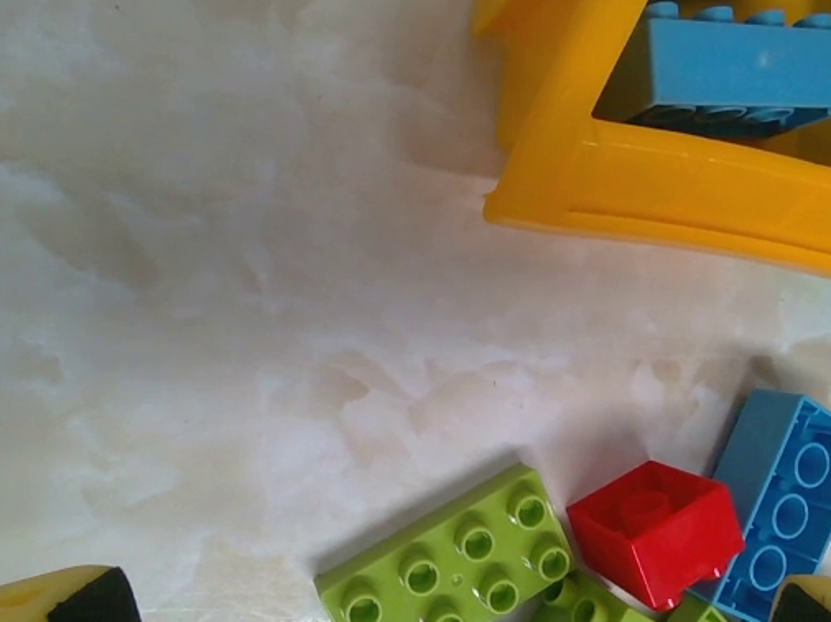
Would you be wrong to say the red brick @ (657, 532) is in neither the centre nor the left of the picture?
No.

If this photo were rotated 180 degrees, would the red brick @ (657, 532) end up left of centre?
Yes.

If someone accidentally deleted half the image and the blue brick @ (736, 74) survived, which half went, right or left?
Left.

